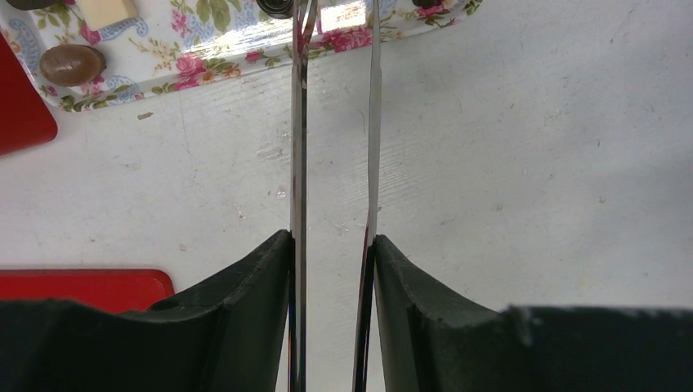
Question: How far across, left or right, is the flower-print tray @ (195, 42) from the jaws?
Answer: Left 0.095 m.

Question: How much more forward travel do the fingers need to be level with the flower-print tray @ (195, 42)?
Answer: Approx. 0.144 m.

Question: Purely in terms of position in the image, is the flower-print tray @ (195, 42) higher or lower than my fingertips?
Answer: Higher.

